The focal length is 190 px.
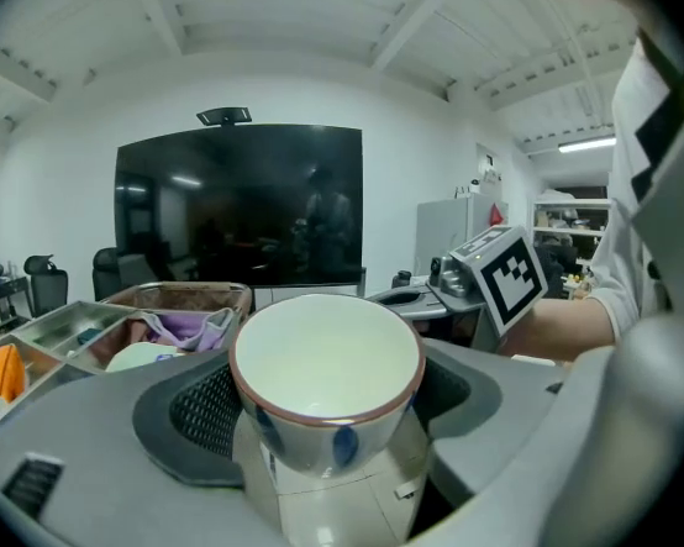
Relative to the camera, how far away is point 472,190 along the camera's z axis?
1139 mm

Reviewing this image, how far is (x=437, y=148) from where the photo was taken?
4.839 feet

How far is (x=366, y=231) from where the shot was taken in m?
1.407

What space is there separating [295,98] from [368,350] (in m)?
1.629

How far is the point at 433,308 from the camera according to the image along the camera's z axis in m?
0.159

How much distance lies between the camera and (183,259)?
2.116 ft

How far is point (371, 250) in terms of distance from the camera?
1.454 metres

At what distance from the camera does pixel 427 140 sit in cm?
142.2

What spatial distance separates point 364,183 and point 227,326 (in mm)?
1352

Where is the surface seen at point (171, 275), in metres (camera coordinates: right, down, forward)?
(-0.767, 0.030, 0.648)

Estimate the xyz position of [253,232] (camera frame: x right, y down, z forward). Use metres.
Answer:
(-0.356, -0.162, 0.689)

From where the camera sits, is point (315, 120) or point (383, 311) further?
point (315, 120)

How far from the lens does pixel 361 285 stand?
4.443 ft

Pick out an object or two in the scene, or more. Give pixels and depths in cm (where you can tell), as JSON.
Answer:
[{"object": "large dark screen", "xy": [241, 208], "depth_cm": 65.3}, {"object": "cup", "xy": [324, 366]}]

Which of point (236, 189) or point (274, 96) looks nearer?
point (236, 189)

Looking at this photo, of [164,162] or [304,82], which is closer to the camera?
[164,162]

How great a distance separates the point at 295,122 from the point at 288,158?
731 mm

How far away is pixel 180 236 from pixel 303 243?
0.541 meters
